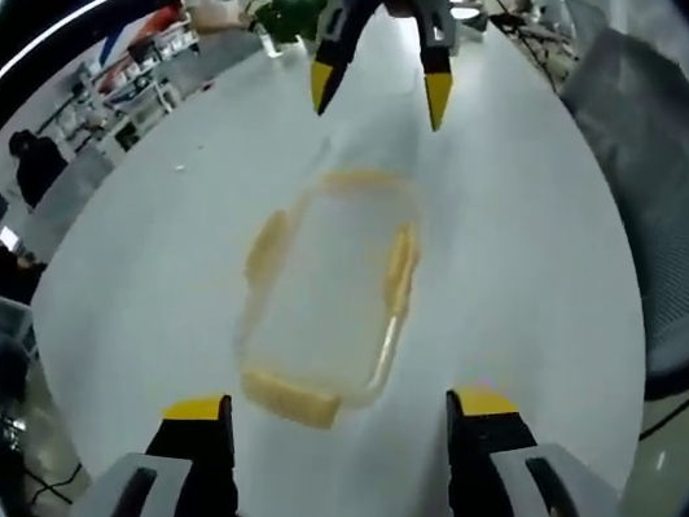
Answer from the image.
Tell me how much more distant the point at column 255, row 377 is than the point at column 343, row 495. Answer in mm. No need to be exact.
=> 53 millimeters, approximately.
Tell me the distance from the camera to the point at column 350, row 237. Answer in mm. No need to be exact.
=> Looks like 213 millimeters.
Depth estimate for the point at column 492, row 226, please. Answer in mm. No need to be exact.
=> About 189 millimeters from the camera.
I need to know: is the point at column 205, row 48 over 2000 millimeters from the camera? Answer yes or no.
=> No
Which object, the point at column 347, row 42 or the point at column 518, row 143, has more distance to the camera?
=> It would be the point at column 518, row 143.
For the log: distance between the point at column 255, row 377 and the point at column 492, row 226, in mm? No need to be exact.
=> Just about 204 millimeters.
